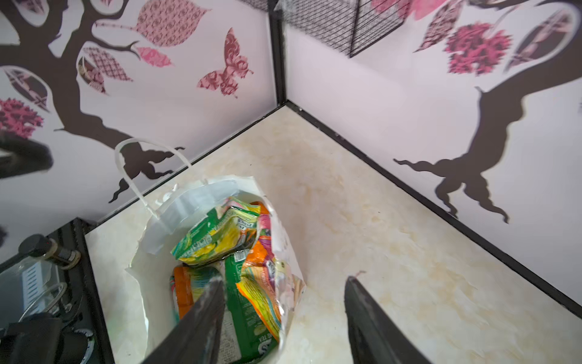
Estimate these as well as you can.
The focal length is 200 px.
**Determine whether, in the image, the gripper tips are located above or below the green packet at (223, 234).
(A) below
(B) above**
A

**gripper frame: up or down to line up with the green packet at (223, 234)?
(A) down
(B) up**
A

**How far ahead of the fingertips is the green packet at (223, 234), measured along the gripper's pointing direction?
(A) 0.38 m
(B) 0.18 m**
B

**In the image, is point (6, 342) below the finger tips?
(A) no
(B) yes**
B

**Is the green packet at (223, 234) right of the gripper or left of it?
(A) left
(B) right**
A

